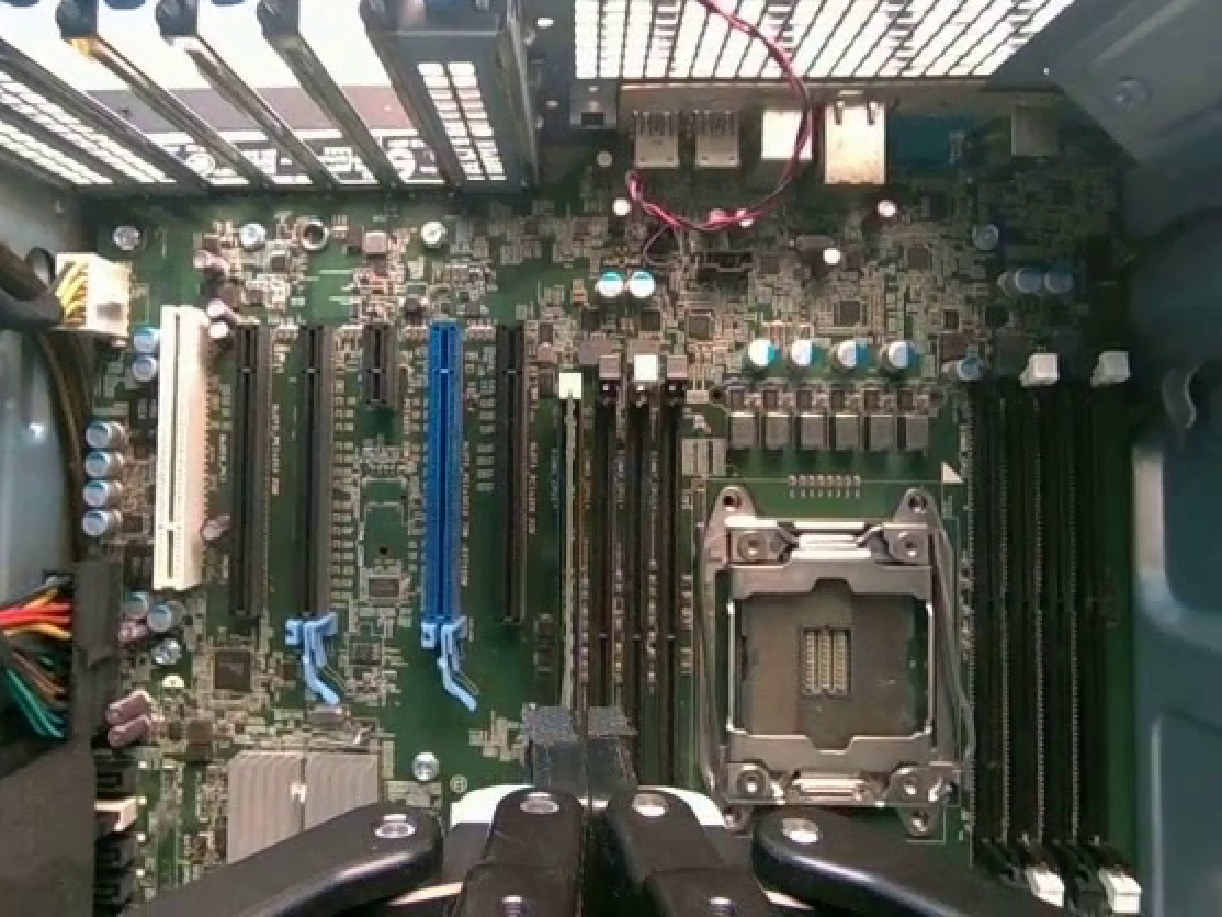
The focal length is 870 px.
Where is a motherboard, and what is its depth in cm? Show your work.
Position in the image: (453, 468)
Opposite edges: (86, 519), (1123, 489)
Span in the image = sqrt((1123 - 86)**2 + (519 - 489)**2) = 1037 px
Actual span ~ 32.0 cm
Depth = focal length * actual span / span in the image = 870 * 32.0 / 1037 = 26.8 cm
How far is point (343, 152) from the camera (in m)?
0.240
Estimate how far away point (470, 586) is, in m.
0.269
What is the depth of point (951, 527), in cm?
26.2
